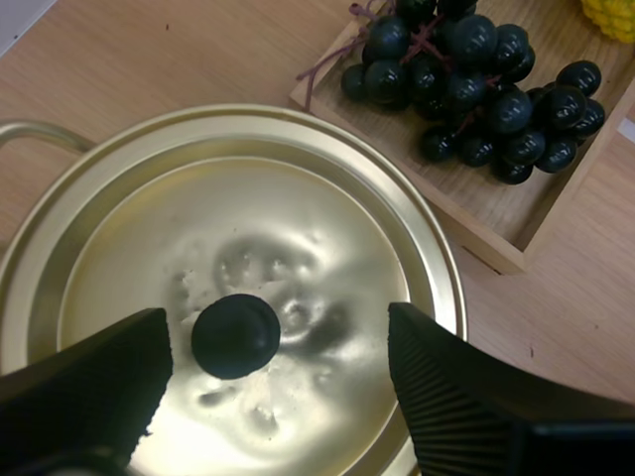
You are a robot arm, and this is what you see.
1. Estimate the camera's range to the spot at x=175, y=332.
Maybe 0.135 m.
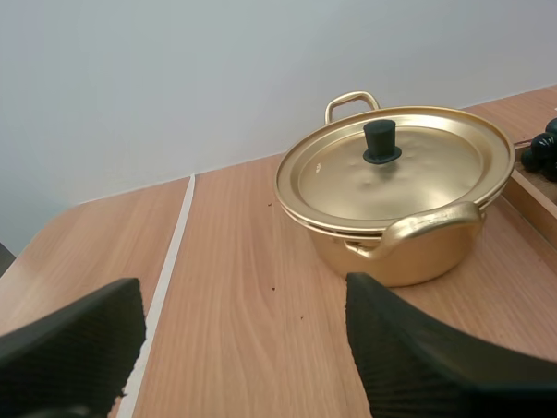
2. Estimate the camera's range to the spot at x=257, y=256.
Maybe 0.334 m.
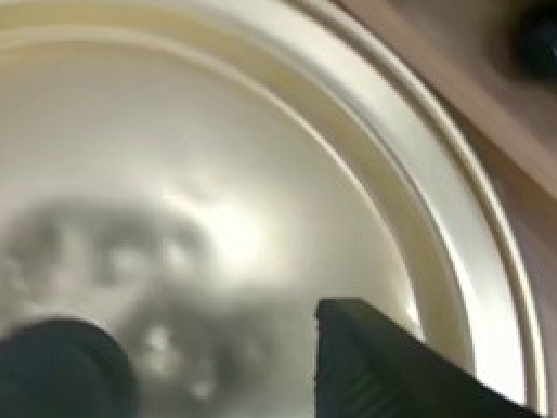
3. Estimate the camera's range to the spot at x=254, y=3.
Maybe 0.156 m.
